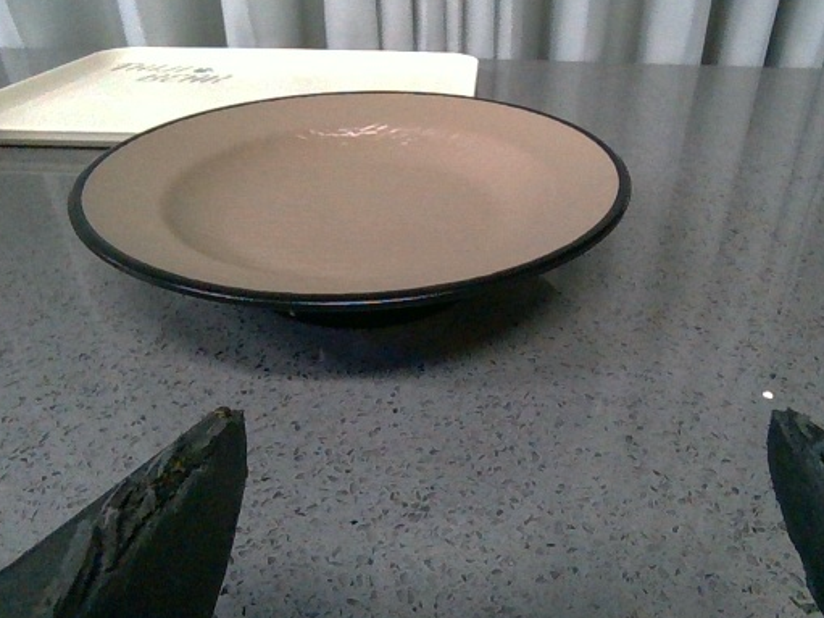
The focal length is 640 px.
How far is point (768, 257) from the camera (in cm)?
30.8
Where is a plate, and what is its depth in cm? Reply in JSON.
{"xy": [328, 202], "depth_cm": 31.0}
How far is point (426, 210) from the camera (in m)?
0.305
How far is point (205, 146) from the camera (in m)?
0.307
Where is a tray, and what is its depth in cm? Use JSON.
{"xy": [105, 97], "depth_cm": 53.2}
